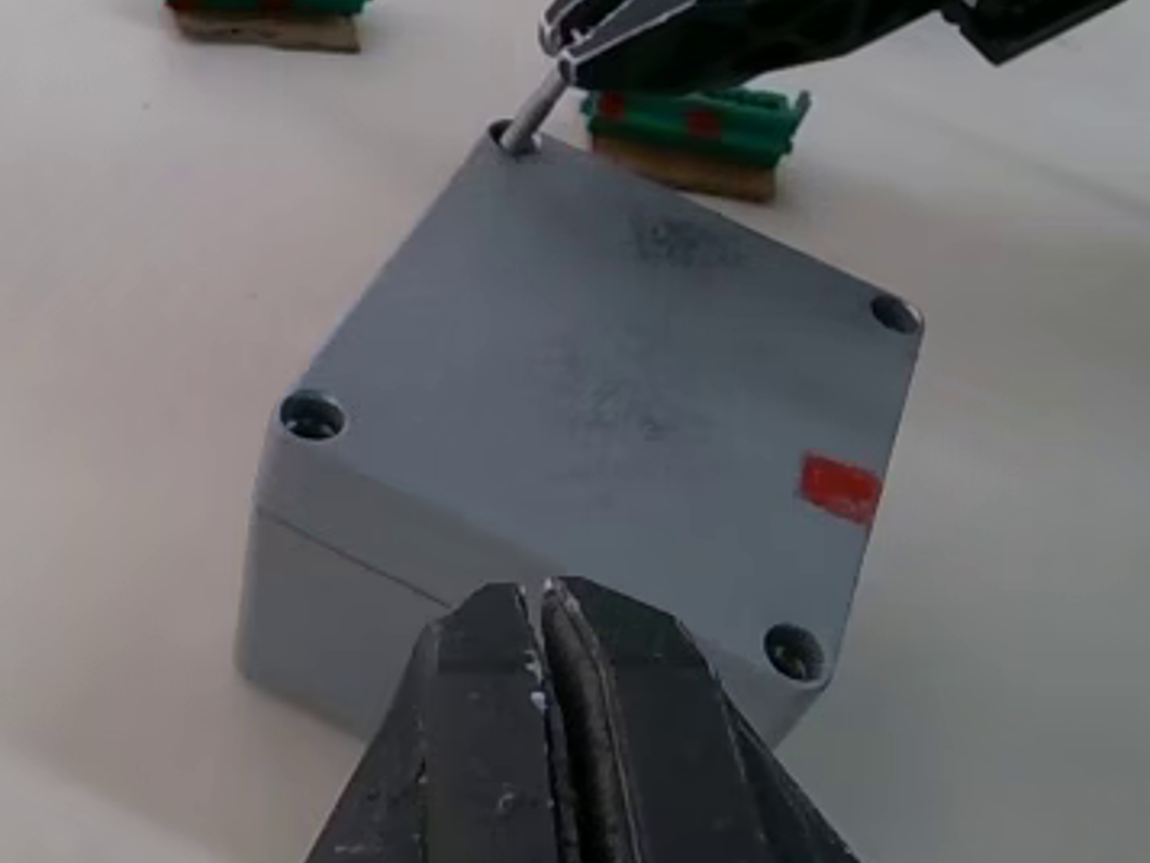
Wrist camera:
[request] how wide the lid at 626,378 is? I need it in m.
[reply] 0.074
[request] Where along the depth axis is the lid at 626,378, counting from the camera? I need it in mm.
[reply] 168
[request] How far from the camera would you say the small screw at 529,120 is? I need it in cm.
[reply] 18.9
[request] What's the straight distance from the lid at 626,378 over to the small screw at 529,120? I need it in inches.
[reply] 1.8
